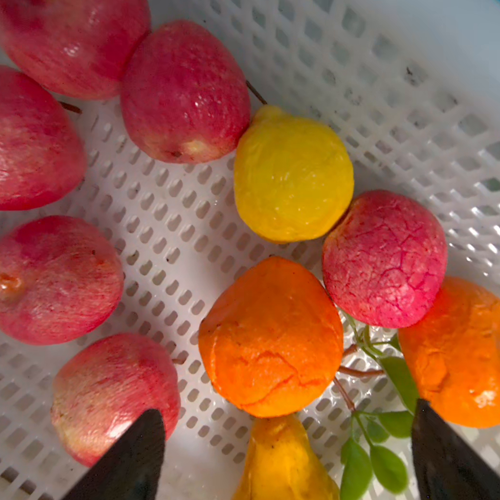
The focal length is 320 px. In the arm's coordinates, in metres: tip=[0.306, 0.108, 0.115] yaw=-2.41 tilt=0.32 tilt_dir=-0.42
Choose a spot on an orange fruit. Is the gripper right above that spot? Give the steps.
Orange fruit: at (270, 336)
Where the gripper would land: (288, 362)
Gap right in the image ≈ -0.008 m
Gap up in the image ≈ 0.010 m
Image right, in the arm's axes = (cos(yaw), sin(yaw)) = (cos(-2.41), sin(-2.41)) = (-0.744, -0.668)
Image up, in the arm's axes = (-sin(yaw), cos(yaw)) = (0.668, -0.744)
Move = gap right × image right + gap up × image up = -0.008 × (-0.744, -0.668) + 0.010 × (0.668, -0.744) = (0.013, -0.002) m
New position = tip + move = (0.306, 0.108) + (0.013, -0.002) = (0.319, 0.106) m
Length of the move = √(0.013² + (-0.002)²) = 0.013 m
Lined up (within 0.02 m)? 0.013 < 0.02, so yes
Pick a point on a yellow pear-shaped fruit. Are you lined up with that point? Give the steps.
Yellow pear-shaped fruit: at (280, 470)
Where the gripper would land: (288, 362)
Gap right in the image ≈ -0.007 m
Gap up in the image ≈ -0.071 m
Image right, in the arm's axes = (cos(yaw), sin(yaw)) = (cos(-2.41), sin(-2.41)) = (-0.744, -0.668)
Image up, in the arm's axes = (-sin(yaw), cos(yaw)) = (0.668, -0.744)
Move = gap right × image right + gap up × image up = -0.007 × (-0.744, -0.668) + (-0.071) × (0.668, -0.744) = (-0.042, 0.057) m
New position = tip + move = (0.306, 0.108) + (-0.042, 0.057) = (0.264, 0.165) m
Length of the move = √((-0.042)² + 0.057²) = 0.071 m
Lined up (within 0.02 m)? 0.071 ≥ 0.02, so no
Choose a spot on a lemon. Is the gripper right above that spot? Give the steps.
Lemon: at (293, 174)
Where the gripper would land: (288, 362)
Gap right in the image ≈ 0.000 m
Gap up in the image ≈ 0.067 m
Image right, in the arm's axes = (cos(yaw), sin(yaw)) = (cos(-2.41), sin(-2.41)) = (-0.744, -0.668)
Image up, in the arm's axes = (-sin(yaw), cos(yaw)) = (0.668, -0.744)
Move = gap right × image right + gap up × image up = 0.000 × (-0.744, -0.668) + 0.067 × (0.668, -0.744) = (0.045, -0.050) m
New position = tip + move = (0.306, 0.108) + (0.045, -0.050) = (0.351, 0.058) m
Length of the move = √(0.045² + (-0.050)²) = 0.067 m
Lined up (within 0.02 m)? 0.067 ≥ 0.02, so no
